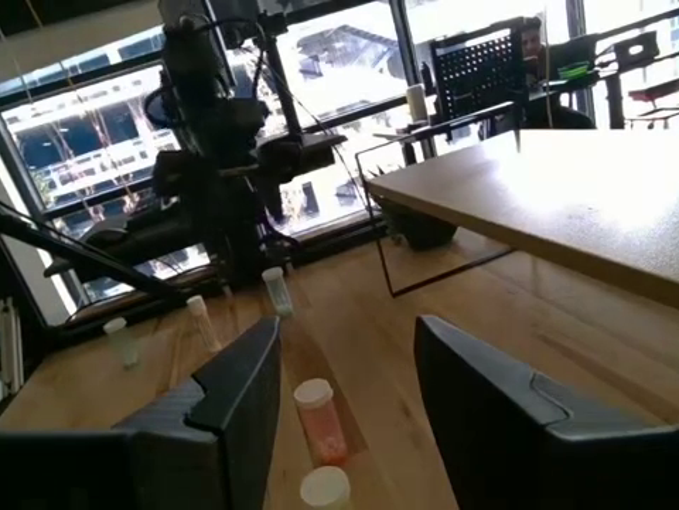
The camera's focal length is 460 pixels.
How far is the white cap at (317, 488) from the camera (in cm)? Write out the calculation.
Real span ≈ 2.7 cm
Edges: (300, 488), (350, 488)
Span in the image = 350 − 300 = 50 px
Depth = focal length × real span ÷ span in the image = 460 × 2.7 ÷ 50 = 24.8 cm
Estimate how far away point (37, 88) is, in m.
3.163
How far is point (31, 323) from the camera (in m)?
0.703
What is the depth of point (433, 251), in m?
0.662
